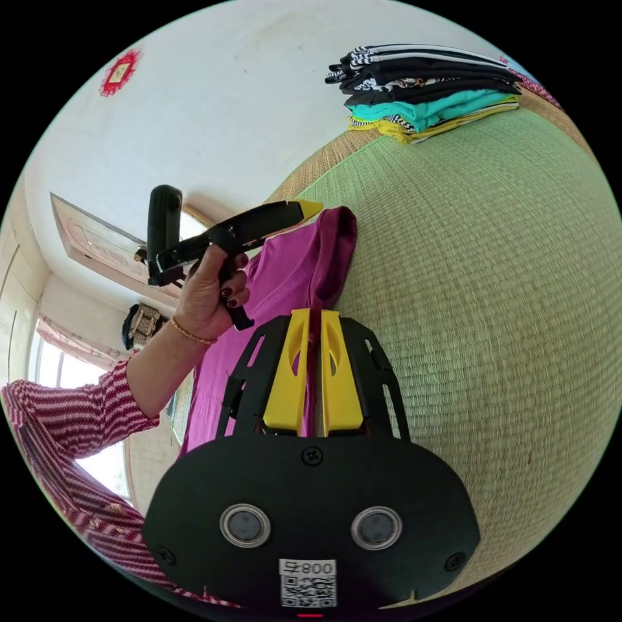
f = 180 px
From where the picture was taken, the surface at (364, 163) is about 27 cm away.
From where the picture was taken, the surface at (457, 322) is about 11 cm away.
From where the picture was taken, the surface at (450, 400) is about 9 cm away.
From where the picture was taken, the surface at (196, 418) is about 42 cm away.
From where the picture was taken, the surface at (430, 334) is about 12 cm away.
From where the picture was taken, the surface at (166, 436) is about 172 cm away.
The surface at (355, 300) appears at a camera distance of 19 cm.
